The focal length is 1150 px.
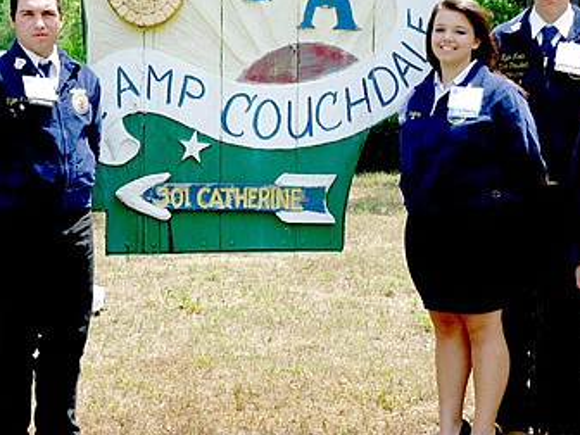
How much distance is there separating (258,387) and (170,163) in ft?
5.67

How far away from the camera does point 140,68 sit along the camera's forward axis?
4539mm

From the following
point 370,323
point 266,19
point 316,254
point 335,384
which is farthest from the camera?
point 316,254

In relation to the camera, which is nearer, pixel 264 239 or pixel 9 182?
pixel 9 182

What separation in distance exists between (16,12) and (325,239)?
1.58m

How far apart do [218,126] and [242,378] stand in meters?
1.88

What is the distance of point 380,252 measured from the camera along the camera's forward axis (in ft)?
33.1

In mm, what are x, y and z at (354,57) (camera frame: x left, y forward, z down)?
(-264, 4736, -653)

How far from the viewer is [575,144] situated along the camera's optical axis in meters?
4.31

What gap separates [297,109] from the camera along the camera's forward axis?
471cm

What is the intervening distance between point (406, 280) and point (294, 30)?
4.49 metres

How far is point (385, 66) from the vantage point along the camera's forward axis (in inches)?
188

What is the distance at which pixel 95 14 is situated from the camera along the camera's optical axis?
4.45 meters

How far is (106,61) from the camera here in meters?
4.49

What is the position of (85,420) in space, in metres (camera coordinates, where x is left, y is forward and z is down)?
(0.95, 5.34, 0.94)

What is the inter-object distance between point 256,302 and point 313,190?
11.5ft

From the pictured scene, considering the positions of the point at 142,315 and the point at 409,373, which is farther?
the point at 142,315

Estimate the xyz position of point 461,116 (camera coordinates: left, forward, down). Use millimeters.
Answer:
(-600, 4089, -354)

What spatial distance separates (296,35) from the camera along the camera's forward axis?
4.67 m

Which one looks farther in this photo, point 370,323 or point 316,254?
point 316,254

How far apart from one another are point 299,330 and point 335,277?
1806 mm

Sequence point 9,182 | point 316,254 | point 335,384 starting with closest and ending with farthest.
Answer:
point 9,182, point 335,384, point 316,254

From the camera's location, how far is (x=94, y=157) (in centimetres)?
406
